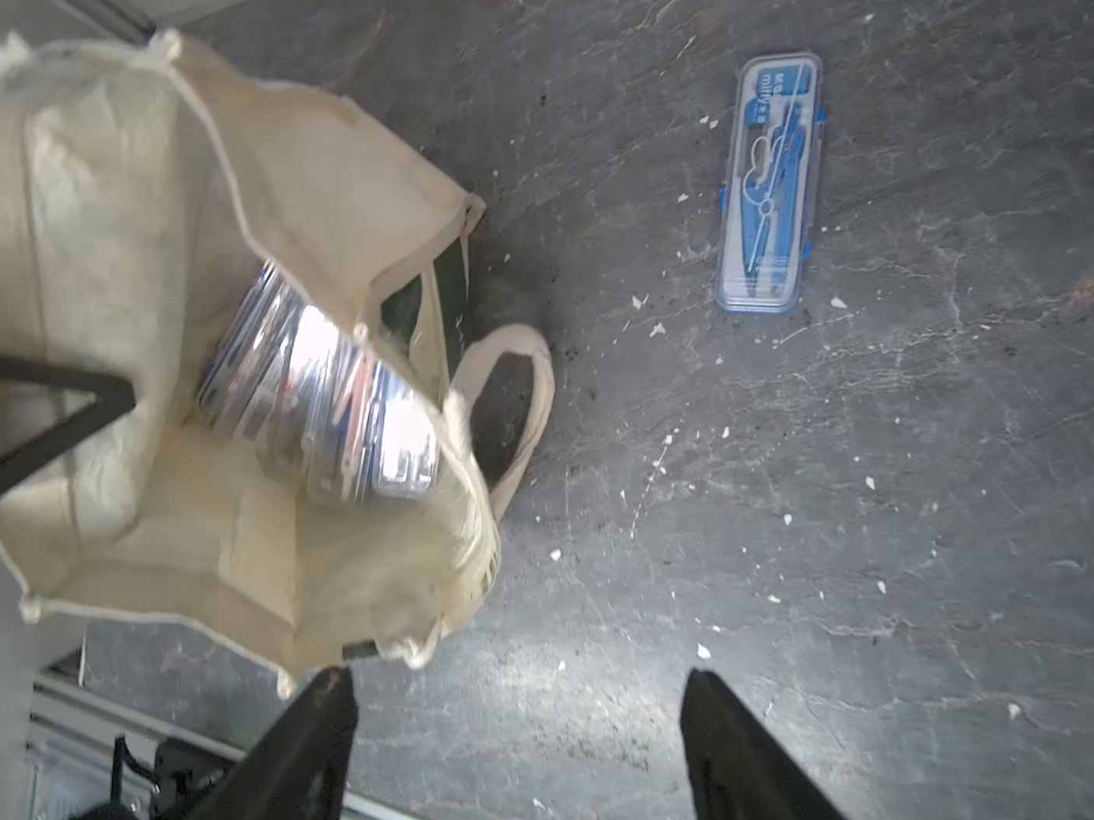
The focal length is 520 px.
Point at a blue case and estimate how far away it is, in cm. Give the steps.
Location: (777, 117)
Edges: (754, 313), (786, 54)
Span in pixels = sqrt((786 - 754)^2 + (313 - 54)^2) = 261 px
Physical span ≈ 16.3 cm
Distance from the camera = focal length * physical span / span in pixels = 520 * 16.3 / 261 = 32.5 cm
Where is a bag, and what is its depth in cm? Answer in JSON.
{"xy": [127, 172], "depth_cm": 23.9}
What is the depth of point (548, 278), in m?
0.403
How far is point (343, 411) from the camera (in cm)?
40.4
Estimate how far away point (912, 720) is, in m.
0.296
